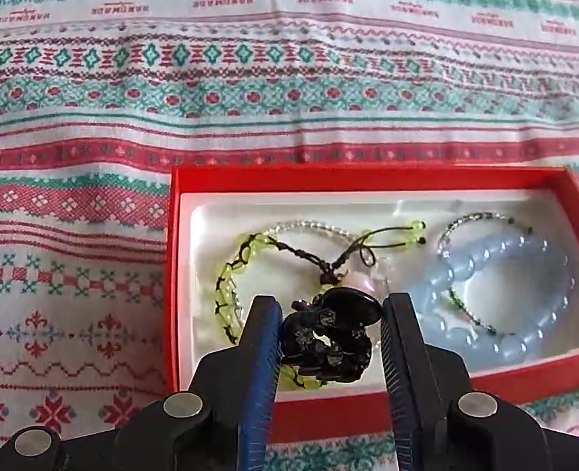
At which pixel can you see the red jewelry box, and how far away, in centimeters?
(334,416), 15.5 centimeters

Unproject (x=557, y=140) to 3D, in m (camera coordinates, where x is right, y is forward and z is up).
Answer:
(0.174, 0.285, 0.058)

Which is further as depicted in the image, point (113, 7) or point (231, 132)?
point (113, 7)

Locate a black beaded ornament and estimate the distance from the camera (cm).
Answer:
[327,344], 12.7 cm

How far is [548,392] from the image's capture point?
18.9 cm

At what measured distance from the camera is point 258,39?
0.939 feet

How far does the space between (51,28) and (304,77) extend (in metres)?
0.17

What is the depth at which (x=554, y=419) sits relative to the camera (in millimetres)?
191

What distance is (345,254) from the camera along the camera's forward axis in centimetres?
19.1

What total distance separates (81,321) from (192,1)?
23.1 cm

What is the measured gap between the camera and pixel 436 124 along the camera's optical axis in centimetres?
27.4

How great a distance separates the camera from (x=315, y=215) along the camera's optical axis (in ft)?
0.65

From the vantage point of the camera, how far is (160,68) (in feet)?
0.87

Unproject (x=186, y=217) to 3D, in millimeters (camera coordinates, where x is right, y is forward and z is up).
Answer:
(-40, 189, 6)

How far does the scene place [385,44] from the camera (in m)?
0.31

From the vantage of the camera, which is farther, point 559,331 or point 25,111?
point 25,111

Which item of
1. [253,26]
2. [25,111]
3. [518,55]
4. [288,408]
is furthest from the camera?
[518,55]

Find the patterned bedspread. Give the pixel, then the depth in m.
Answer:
(269,44), 0.281 m

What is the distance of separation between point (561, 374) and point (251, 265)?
127 millimetres

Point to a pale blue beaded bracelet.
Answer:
(499, 294)

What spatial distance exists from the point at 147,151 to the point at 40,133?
0.06 meters
